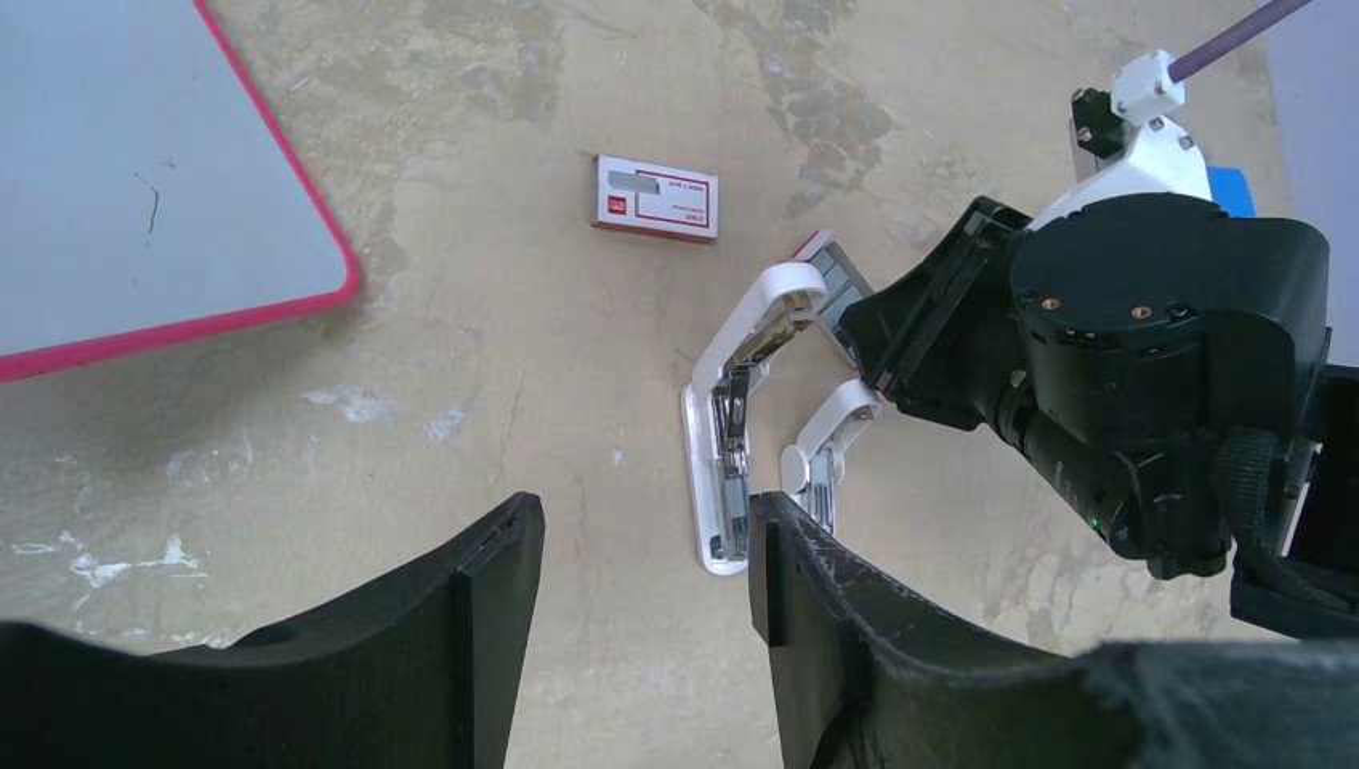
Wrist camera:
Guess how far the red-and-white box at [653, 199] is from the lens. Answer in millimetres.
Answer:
368 millimetres
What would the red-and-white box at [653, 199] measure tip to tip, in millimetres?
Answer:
67 millimetres
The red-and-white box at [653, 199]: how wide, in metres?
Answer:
0.040 metres
